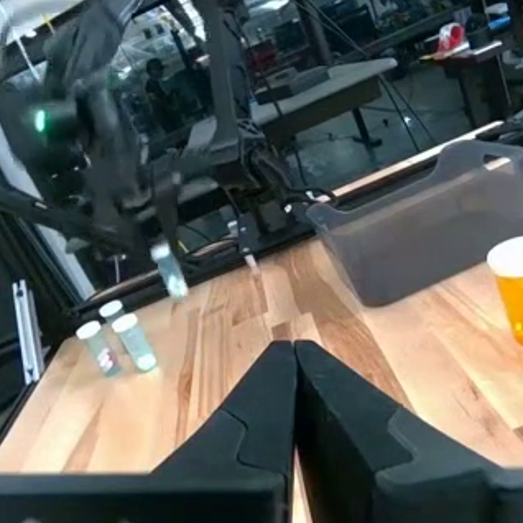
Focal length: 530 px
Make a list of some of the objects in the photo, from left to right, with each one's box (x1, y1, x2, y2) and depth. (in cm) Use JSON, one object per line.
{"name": "clear vial with white cap", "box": [76, 321, 120, 377], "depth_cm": 58.6}
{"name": "clear vial with white cap", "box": [112, 312, 158, 372], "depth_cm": 55.6}

